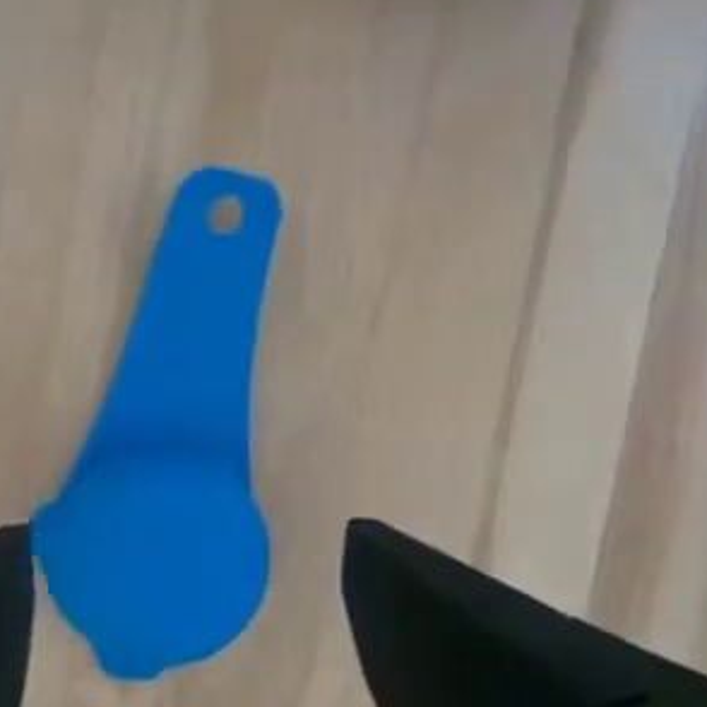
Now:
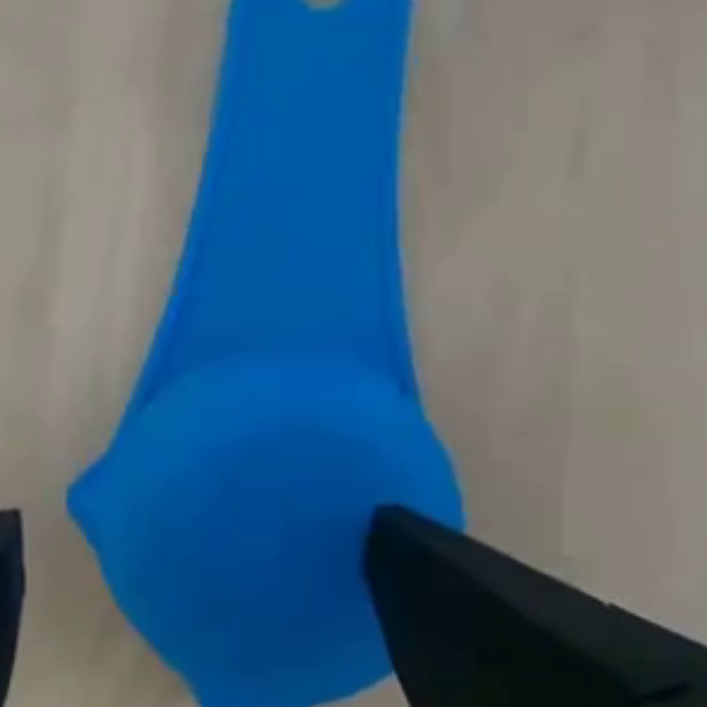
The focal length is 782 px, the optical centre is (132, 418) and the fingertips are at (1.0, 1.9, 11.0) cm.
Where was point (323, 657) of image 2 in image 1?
[186, 634]
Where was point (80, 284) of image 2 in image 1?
[61, 370]
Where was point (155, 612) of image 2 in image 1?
[81, 603]
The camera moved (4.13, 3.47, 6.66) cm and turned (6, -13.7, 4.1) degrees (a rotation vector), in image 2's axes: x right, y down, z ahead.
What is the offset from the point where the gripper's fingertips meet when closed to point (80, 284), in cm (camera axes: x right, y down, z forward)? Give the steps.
Same point in image 1: (61, 370)
Lens distortion: small
Corrected for the turn = (61, 370) rotated by (-6, 13.7, -4.1) degrees = (249, 451)
Disparity in x = 249 − 80 = 169 px
Pixels from centre = 249 − 132 = 117 px
Depth = (focal length × move right − pixels from centre × move ahead) ÷ disparity = (782 × 4.13 − 117 × 6.66) ÷ 169 = (3229.66 − 779.22) ÷ 169 = 2450.44 ÷ 169 = 14.5 cm
Right of the camera = (x − centre x) × depth ÷ focal length = (80 − 132) × 14.5 ÷ 782 = -1.0 cm
Down from the camera = (y − centre y) × depth ÷ focal length = (284 − 418) × 14.5 ÷ 782 = -2.5 cm
Offset = (right, down, depth) − fingertips = (-1.0, -2.5, 14.5) − (1.0, 1.9, 11.0) = (-2.0, -4.4, 3.5) cm
Between the fingers? no
